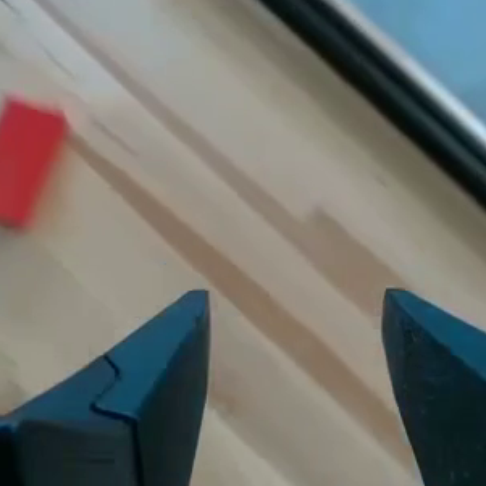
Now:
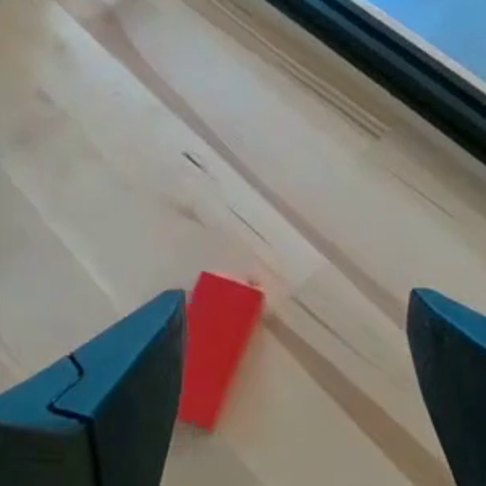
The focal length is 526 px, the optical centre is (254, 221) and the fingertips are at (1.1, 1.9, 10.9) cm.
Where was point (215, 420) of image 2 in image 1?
[23, 224]
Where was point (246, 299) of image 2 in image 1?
[48, 120]
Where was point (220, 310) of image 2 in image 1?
[24, 130]
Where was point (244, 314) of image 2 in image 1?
[50, 136]
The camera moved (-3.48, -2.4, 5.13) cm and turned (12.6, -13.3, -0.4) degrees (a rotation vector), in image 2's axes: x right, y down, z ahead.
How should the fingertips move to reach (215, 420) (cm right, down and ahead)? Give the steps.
Match in image 1: (23, 224)
Lens distortion: small
With the camera's turn undone = (23, 224) rotated by (-12.6, 13.3, 0.4) degrees = (154, 337)
Shift in y = 337 - 420 = -83 px
Pixels from centre = 337 - 221 = 116 px
Depth = (focal length * move down - pixels from centre * move ahead) / shift = (526 * (-2.4) - 116 * 5.13) / (-83) = (-1262.4 - 595.08) / (-83) = -1857.48 / (-83) = 22.4 cm
Right of the camera = (x - centre x) * depth / focal length = (215 - 254) * 22.4 / 526 = -1.7 cm
Down from the camera = (y - centre y) * depth / focal length = (420 - 221) * 22.4 / 526 = 8.5 cm
From the fingertips = (right, down, depth) - fingertips = (-1.7, 8.5, 22.4) - (1.1, 1.9, 10.9) = (-2.8, 6.6, 11.5) cm
Would closing now pinch that exact spot? no
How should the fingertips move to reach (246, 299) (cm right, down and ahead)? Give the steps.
Match in image 1: (48, 120)
Lens distortion: small
With the camera's turn undone = (48, 120) rotated by (-12.6, 13.3, 0.4) degrees = (182, 239)
Shift in x = 182 - 246 = -64 px
Pixels from centre = 182 - 254 = -72 px
Depth = (focal length * move right - pixels from centre * move ahead) / shift = (526 * (-3.48) - (-72) * 5.13) / (-64) = (-1830.48 - (-369.36)) / (-64) = -1461.12 / (-64) = 22.8 cm
Right of the camera = (x - centre x) * depth / focal length = (246 - 254) * 22.8 / 526 = -0.3 cm
Down from the camera = (y - centre y) * depth / focal length = (299 - 221) * 22.8 / 526 = 3.4 cm
From the fingertips = (right, down, depth) - fingertips = (-0.3, 3.4, 22.8) - (1.1, 1.9, 10.9) = (-1.4, 1.5, 11.9) cm
Would closing now pinch that exact spot? no
